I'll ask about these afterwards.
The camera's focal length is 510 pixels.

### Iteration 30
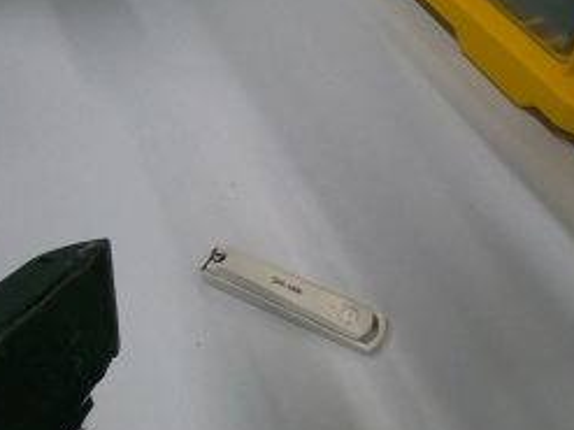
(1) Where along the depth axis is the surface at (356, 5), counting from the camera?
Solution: 11.7 in.
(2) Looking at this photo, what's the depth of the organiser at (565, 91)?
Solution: 8.6 in.
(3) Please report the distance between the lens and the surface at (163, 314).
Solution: 7.6 in.
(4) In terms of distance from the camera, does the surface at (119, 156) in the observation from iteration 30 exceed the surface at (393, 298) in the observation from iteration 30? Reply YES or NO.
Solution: YES.
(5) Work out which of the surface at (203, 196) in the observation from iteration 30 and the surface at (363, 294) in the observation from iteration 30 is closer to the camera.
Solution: The surface at (363, 294) in the observation from iteration 30.

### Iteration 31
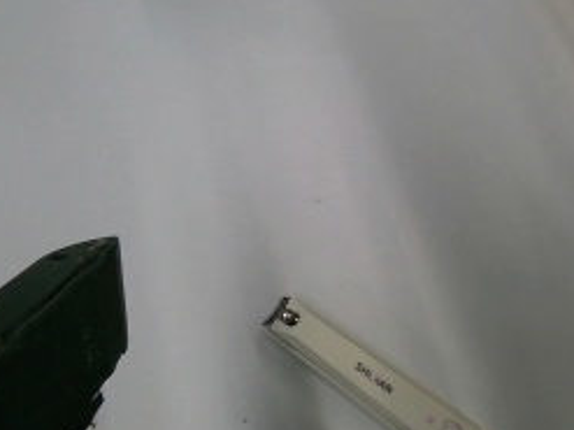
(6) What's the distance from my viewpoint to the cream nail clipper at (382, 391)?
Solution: 5.3 in.
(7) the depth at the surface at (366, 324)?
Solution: 6.0 in.
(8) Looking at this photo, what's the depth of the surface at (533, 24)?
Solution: 8.0 in.

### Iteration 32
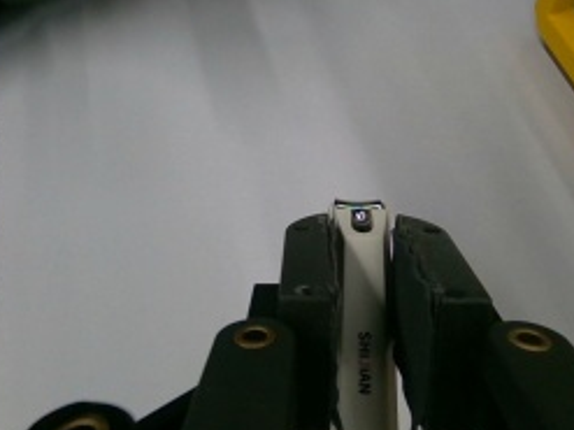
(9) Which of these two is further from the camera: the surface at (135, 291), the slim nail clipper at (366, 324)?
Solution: The surface at (135, 291).
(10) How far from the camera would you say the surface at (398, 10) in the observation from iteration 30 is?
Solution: 11.6 in.

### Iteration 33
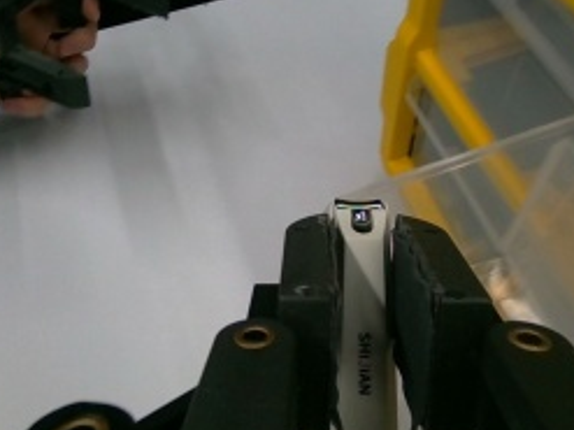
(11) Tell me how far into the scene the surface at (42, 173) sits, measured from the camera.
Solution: 15.7 in.

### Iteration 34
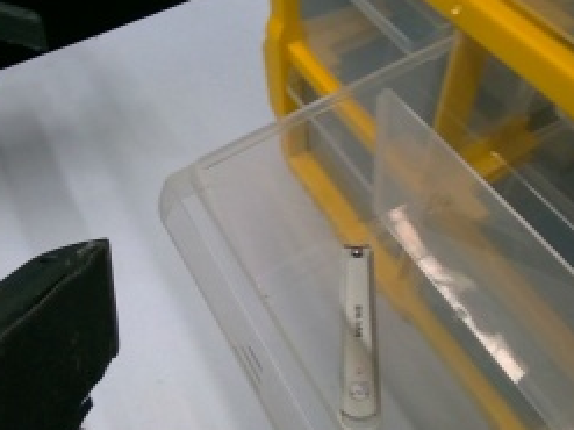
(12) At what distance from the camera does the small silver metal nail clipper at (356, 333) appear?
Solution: 7.0 in.
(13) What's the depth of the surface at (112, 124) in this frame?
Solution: 17.0 in.
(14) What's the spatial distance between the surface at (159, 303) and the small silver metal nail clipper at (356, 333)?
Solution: 7.6 in.
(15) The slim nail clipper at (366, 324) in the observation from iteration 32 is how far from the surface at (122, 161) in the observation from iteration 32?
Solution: 9.1 in.
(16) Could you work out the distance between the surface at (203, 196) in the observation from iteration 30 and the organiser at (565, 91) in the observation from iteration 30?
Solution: 6.6 in.
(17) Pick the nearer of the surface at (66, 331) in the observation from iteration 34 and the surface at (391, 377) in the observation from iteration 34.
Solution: The surface at (66, 331) in the observation from iteration 34.
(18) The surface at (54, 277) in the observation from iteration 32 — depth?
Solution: 10.3 in.
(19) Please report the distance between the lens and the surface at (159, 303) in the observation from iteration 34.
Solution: 13.3 in.
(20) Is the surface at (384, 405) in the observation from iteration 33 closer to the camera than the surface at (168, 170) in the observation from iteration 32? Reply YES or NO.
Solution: YES.
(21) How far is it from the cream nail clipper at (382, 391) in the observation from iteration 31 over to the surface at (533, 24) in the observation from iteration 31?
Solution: 6.4 in.
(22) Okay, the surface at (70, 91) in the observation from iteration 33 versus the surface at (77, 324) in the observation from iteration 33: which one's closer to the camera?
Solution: The surface at (70, 91) in the observation from iteration 33.
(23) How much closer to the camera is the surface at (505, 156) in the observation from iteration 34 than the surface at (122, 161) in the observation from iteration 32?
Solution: 2.2 in.
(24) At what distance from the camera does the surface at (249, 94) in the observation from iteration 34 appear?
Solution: 17.4 in.
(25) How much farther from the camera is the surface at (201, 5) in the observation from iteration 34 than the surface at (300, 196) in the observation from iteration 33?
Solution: 5.7 in.
